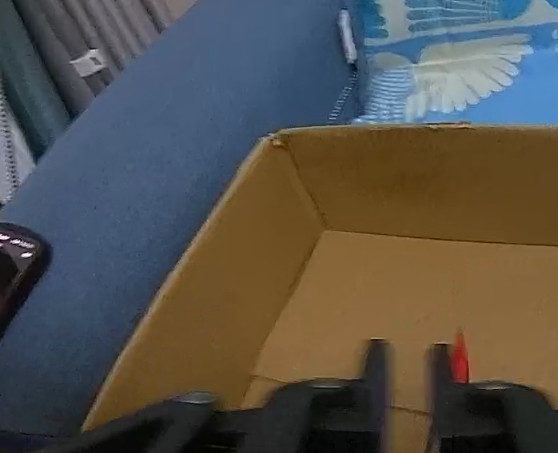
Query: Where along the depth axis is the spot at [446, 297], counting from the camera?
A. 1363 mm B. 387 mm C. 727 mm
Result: B.
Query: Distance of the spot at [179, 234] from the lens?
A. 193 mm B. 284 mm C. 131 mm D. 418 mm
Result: D.
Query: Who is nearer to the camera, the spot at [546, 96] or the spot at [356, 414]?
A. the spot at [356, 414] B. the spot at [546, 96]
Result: A.
